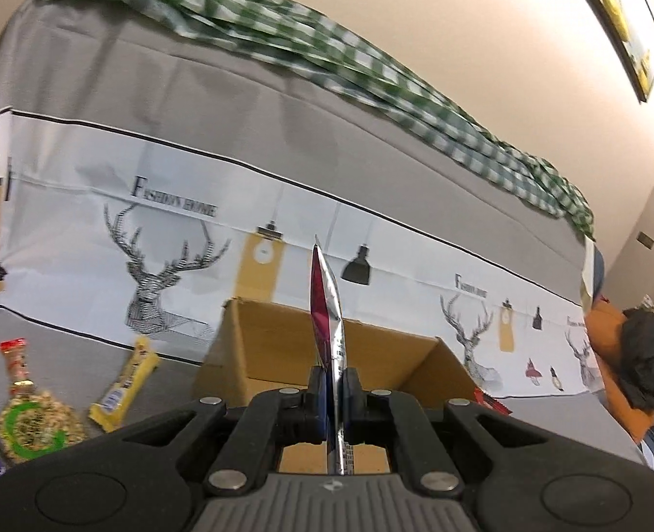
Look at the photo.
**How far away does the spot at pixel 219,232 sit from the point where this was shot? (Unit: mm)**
Its depth is about 498mm.

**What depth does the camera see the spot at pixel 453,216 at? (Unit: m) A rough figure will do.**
Its depth is about 0.71m.

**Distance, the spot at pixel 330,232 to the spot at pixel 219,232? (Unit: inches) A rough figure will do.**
7in or so.

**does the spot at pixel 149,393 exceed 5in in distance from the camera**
Yes

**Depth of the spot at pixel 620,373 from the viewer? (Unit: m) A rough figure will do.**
Around 0.89m.

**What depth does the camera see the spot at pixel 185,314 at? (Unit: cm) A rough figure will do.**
The spot at pixel 185,314 sits about 46cm away.

